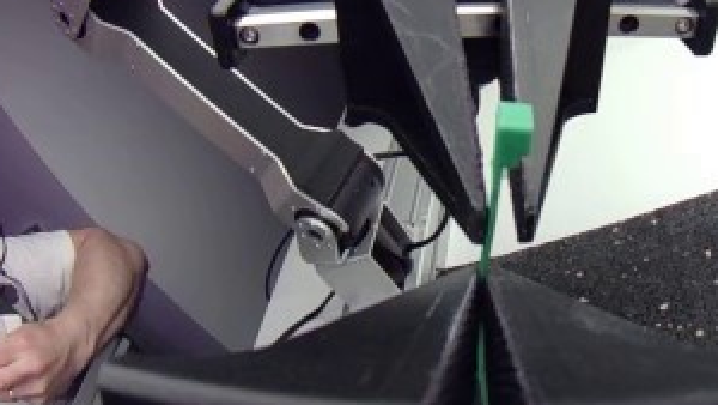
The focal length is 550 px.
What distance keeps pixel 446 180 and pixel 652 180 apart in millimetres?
400

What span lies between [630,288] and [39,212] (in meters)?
1.438

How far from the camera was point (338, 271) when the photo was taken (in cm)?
44.9

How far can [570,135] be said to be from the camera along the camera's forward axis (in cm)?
54.6

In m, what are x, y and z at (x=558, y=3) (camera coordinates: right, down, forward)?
(0.047, -0.047, 0.117)

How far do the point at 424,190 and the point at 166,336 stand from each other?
4.290 ft

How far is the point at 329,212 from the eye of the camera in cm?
41.3

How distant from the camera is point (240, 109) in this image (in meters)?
0.435

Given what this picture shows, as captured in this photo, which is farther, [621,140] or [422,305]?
[621,140]

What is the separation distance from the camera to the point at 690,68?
501 mm

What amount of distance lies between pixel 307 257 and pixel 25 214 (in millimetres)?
1273

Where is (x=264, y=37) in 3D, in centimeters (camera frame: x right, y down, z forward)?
(-3.1, -5.0, 16.4)

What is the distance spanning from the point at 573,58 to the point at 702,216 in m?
0.299

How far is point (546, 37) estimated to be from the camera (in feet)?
0.365

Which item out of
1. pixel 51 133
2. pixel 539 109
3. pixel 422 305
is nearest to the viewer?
pixel 422 305

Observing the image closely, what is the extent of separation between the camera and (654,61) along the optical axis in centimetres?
54.8

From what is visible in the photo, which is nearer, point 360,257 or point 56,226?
point 360,257

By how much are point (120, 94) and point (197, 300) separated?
0.607 m

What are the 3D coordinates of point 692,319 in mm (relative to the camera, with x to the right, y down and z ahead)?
(217, 86, 308)

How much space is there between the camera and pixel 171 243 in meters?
1.483

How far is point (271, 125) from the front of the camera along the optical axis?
0.439 meters

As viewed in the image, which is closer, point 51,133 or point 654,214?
point 654,214

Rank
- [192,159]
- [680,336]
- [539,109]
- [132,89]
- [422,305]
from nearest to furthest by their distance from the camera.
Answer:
[422,305] → [539,109] → [680,336] → [132,89] → [192,159]
